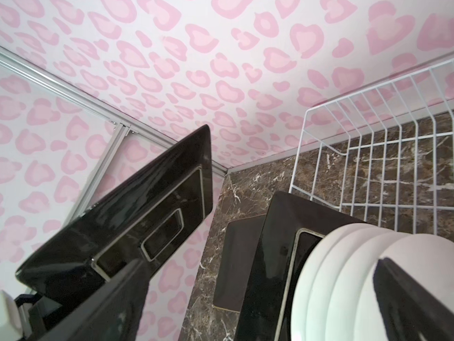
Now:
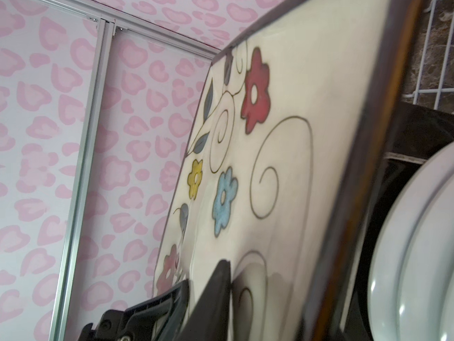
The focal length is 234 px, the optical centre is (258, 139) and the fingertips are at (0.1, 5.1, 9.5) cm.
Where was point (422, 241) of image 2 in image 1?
[318, 281]
